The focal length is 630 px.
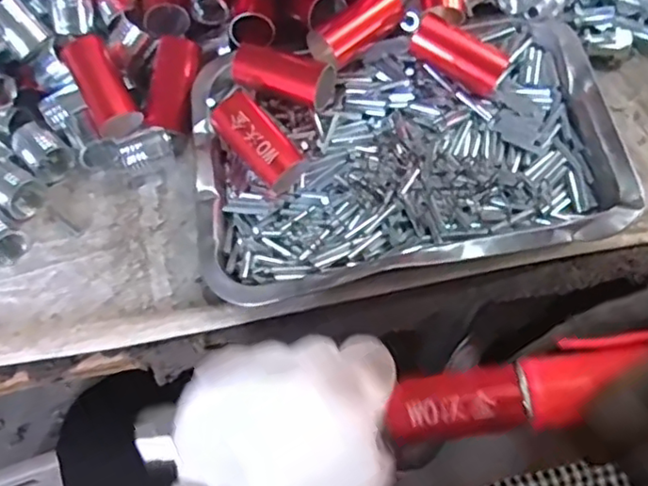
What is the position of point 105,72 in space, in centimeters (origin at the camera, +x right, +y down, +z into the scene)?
(-14.2, -11.1, 40.7)

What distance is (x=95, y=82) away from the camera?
40.5 centimetres

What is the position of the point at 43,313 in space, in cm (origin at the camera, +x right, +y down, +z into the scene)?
(-17.5, 4.4, 39.1)

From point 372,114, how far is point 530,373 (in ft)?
0.68

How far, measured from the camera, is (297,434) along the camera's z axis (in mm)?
253

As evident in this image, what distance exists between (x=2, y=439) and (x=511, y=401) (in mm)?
924

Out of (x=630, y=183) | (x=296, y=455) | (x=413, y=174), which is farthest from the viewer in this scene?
(x=413, y=174)

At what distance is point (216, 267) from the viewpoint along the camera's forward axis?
36.3cm

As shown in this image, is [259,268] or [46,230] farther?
[46,230]

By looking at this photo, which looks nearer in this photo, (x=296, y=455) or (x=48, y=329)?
(x=296, y=455)

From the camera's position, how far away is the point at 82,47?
0.41 metres

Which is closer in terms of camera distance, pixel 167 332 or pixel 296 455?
pixel 296 455

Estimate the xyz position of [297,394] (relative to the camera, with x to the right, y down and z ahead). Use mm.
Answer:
(-11, 62, 255)

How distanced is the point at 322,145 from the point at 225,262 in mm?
99

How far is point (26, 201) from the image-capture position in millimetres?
421

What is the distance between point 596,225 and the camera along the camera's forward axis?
0.36m

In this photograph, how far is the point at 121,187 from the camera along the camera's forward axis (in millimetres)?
428

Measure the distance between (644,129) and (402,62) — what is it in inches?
6.57

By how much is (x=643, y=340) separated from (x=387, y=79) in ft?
0.77

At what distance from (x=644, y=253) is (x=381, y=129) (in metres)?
0.18

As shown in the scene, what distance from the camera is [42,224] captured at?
0.42 meters

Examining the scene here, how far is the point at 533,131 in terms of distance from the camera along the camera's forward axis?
404 mm

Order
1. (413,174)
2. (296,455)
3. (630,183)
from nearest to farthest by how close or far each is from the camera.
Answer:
(296,455) < (630,183) < (413,174)
